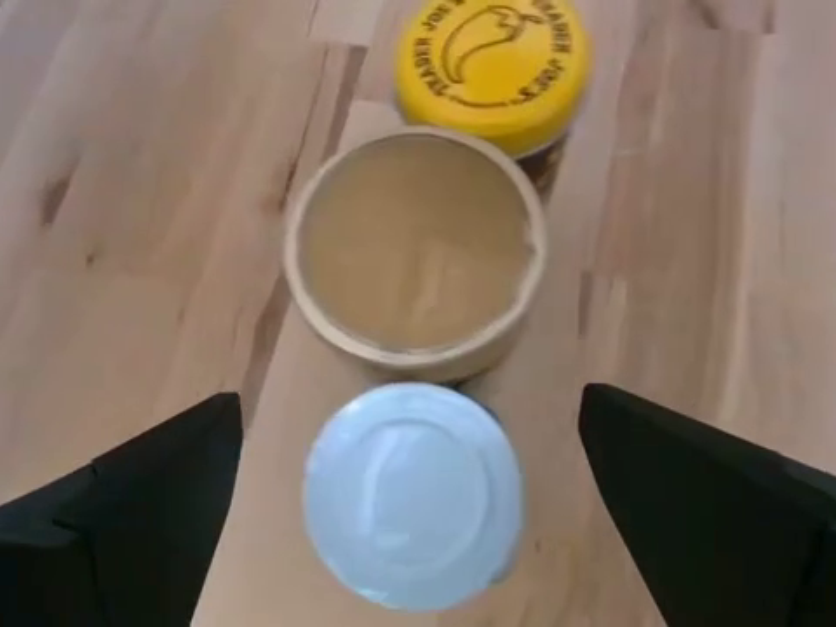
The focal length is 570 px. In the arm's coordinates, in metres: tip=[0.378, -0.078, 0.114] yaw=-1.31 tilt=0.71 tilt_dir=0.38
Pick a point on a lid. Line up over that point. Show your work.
Lid: at (411, 467)
Going straight down, the gripper lands at: (409, 425)
Error right in the image: about 0.001 m
Error up in the image: about -0.009 m
Image right, in the arm's axes = (cos(yaw), sin(yaw)) = (cos(-1.31), sin(-1.31)) = (0.258, -0.966)
Image up, in the arm's axes = (-sin(yaw), cos(yaw)) = (0.966, 0.258)
Move = error right * image right + error up * image up = 0.001 * (0.258, -0.966) + (-0.009) * (0.966, 0.258) = (-0.008, -0.003) m
Target = tip + move = (0.378, -0.078) + (-0.008, -0.003) = (0.370, -0.081) m
Length of the move = sqrt((-0.008)^2 + (-0.003)^2) = 0.009 m
Already lined up (within 0.02 m)? 0.009 < 0.02, so yes
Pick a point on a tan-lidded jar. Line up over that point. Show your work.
Tan-lidded jar: at (415, 229)
Going straight down, the gripper lands at: (409, 425)
Error right in the image: about 0.004 m
Error up in the image: about 0.045 m
Image right, in the arm's axes = (cos(yaw), sin(yaw)) = (cos(-1.31), sin(-1.31)) = (0.258, -0.966)
Image up, in the arm's axes = (-sin(yaw), cos(yaw)) = (0.966, 0.258)
Move = error right * image right + error up * image up = 0.004 * (0.258, -0.966) + 0.045 * (0.966, 0.258) = (0.045, 0.008) m
Target = tip + move = (0.378, -0.078) + (0.045, 0.008) = (0.423, -0.070) m
Length of the move = sqrt(0.045^2 + 0.008^2) = 0.046 m
Already lined up (within 0.02 m)? 0.046 >= 0.02, so no
